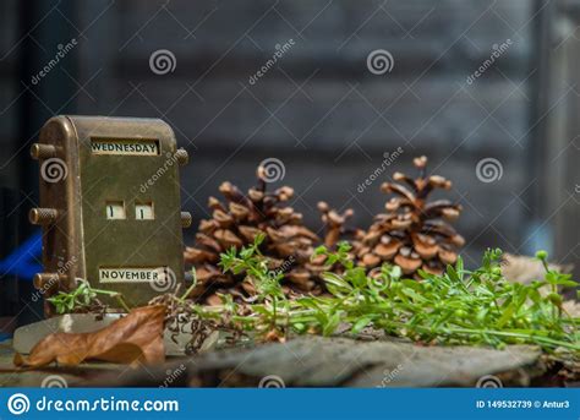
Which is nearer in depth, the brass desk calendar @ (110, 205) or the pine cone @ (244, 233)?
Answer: brass desk calendar
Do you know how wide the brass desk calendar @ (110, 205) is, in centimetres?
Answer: 6.1
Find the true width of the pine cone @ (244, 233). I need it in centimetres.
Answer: 6.9
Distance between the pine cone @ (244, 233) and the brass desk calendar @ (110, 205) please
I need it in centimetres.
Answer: 21.7
